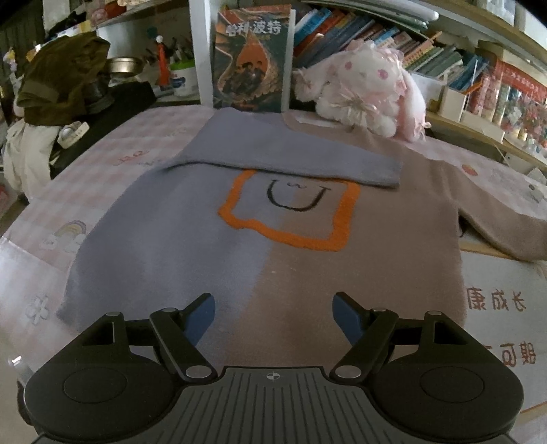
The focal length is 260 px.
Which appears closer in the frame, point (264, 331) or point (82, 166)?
point (264, 331)

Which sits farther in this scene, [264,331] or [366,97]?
[366,97]

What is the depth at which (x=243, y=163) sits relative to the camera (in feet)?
1.02

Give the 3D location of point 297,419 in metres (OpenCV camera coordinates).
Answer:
(0.005, 0.039, 0.044)

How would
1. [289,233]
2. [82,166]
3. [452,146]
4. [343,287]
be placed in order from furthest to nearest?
[452,146] > [82,166] > [289,233] > [343,287]

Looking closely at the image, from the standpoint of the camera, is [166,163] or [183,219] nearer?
[183,219]

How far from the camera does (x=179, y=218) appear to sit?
24.5cm

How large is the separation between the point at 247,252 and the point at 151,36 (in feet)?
3.14

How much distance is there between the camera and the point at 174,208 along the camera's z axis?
255 mm

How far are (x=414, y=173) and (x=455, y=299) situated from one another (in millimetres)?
199

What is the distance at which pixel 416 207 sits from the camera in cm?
25.9

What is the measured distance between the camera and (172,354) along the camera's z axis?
6.6cm

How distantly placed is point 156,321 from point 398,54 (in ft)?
1.63

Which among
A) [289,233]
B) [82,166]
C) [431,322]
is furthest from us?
[82,166]

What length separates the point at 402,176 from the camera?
0.31 m

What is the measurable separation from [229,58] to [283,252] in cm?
43.7

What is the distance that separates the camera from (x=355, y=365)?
0.204ft

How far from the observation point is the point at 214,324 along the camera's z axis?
17.2 centimetres

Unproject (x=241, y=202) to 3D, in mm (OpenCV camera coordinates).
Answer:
(-34, -35, 263)

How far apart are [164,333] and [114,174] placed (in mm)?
355

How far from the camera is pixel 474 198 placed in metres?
0.28

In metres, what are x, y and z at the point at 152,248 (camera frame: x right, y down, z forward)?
(-0.112, 0.012, 0.218)

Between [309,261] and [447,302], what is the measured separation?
0.425 ft
